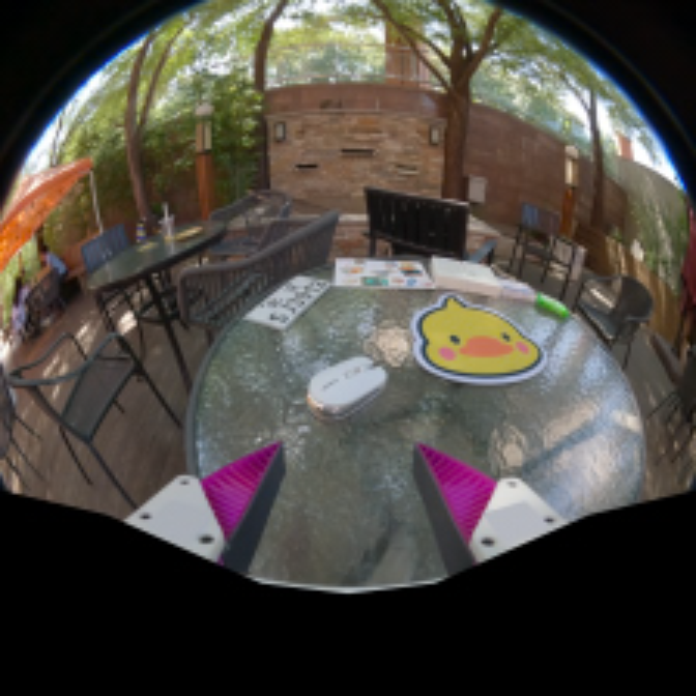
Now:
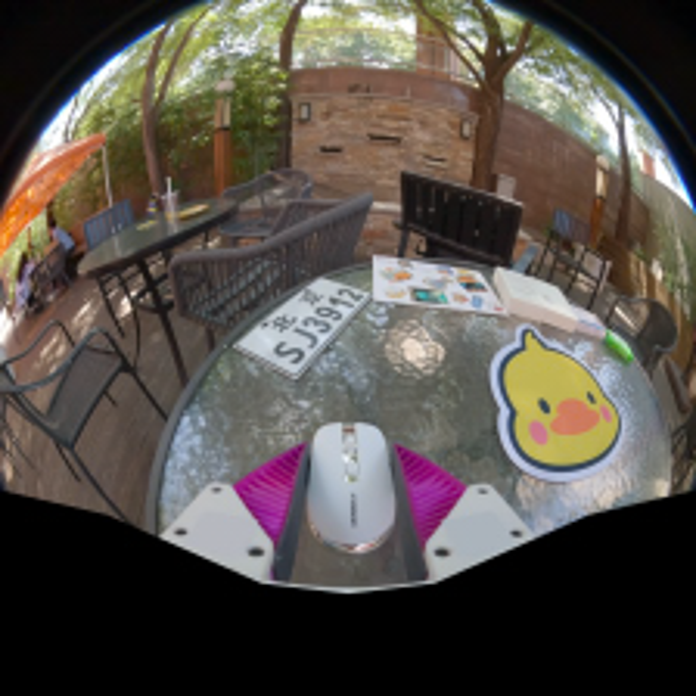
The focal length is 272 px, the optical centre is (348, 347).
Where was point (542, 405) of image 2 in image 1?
[452, 338]
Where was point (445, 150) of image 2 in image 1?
[416, 158]
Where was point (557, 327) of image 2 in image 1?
[482, 294]
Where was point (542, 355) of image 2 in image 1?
[460, 311]
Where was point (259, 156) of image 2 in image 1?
[240, 178]
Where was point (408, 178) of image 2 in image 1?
[371, 193]
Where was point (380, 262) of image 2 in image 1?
[341, 262]
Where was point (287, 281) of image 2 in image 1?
[274, 285]
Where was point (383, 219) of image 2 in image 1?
[357, 229]
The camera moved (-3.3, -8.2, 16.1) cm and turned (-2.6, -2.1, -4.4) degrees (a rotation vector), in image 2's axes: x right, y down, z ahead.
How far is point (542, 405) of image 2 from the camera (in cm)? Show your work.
Match in image 1: (452, 338)
Lens distortion: too large to triangulate
Estimated depth ~ 23.5 cm
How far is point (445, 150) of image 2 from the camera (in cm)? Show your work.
Match in image 1: (416, 158)
Lens distortion: too large to triangulate
Estimated depth ~ 287.9 cm
